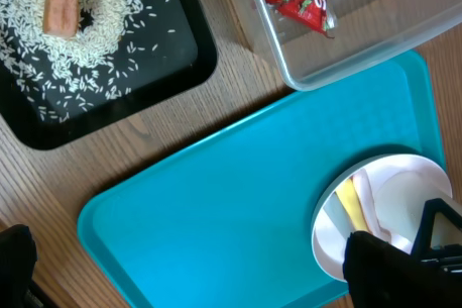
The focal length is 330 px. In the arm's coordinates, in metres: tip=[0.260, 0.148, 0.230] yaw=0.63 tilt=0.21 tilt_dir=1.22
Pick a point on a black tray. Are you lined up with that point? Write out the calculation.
Black tray: at (165, 77)
Where the gripper would land: (148, 80)
Gap right in the picture: about 0.017 m
Gap up in the picture: about 0.003 m
Picture right, in the arm's axes = (cos(yaw), sin(yaw)) = (cos(0.63), sin(0.63)) = (0.808, 0.589)
Picture up, in the arm's axes = (-sin(yaw), cos(yaw)) = (-0.589, 0.808)
Move = gap right * picture right + gap up * picture up = 0.017 * (0.808, 0.589) + 0.003 * (-0.589, 0.808) = (0.012, 0.012) m
Target = tip + move = (0.260, 0.148) + (0.012, 0.012) = (0.272, 0.160) m
Length of the move = sqrt(0.012^2 + 0.012^2) = 0.017 m
Lined up (within 0.02 m)? 0.017 < 0.02, so yes
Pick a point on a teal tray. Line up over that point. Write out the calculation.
Teal tray: at (195, 232)
Where the gripper would land: (148, 80)
Gap right in the picture: about 0.048 m
Gap up in the picture: about -0.181 m
Picture right, in the arm's axes = (cos(yaw), sin(yaw)) = (cos(0.63), sin(0.63)) = (0.808, 0.589)
Picture up, in the arm's axes = (-sin(yaw), cos(yaw)) = (-0.589, 0.808)
Move = gap right * picture right + gap up * picture up = 0.048 * (0.808, 0.589) + (-0.181) * (-0.589, 0.808) = (0.145, -0.118) m
Target = tip + move = (0.260, 0.148) + (0.145, -0.118) = (0.405, 0.030) m
Length of the move = sqrt(0.145^2 + (-0.118)^2) = 0.187 m
Already lined up (within 0.02 m)? 0.187 >= 0.02, so no
